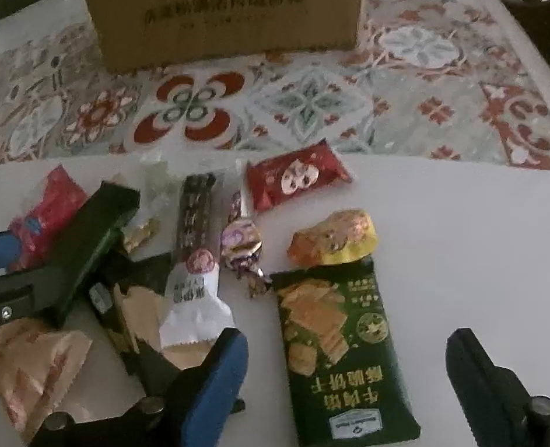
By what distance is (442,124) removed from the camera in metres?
0.217

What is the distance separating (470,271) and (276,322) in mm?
100

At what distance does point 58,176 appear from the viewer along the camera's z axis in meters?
0.210

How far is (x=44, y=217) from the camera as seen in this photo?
0.191 m

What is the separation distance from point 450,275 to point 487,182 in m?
0.071

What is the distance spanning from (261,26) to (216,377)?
0.261 m

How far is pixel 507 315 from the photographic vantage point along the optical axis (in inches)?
5.71

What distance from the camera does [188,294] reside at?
0.480 feet

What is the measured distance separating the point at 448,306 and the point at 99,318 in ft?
0.569

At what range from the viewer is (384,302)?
0.159 m

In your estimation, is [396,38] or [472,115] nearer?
[472,115]

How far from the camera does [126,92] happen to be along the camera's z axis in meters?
0.282

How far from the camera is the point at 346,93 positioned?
243 millimetres

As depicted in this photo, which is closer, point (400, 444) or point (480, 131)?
point (400, 444)

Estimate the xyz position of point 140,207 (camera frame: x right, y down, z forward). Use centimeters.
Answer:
(-8.0, -1.0, 20.3)

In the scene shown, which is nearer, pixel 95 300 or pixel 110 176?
pixel 95 300

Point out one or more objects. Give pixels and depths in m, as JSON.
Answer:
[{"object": "cracker pack", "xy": [347, 359], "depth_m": 0.137}]

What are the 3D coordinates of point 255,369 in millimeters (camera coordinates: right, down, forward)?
(-11, 64, 151)
